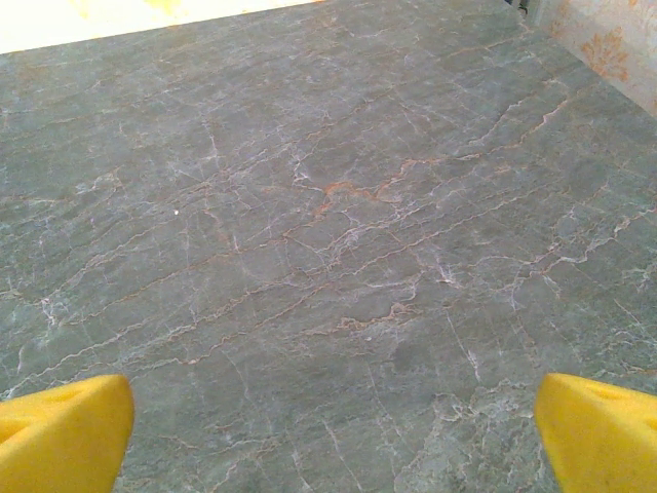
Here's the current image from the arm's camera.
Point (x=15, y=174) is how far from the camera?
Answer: Around 25.4 cm
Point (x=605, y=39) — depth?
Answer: Around 33.8 cm
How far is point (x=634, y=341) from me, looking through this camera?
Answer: Around 16.2 cm
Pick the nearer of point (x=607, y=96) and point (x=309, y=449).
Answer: Point (x=309, y=449)
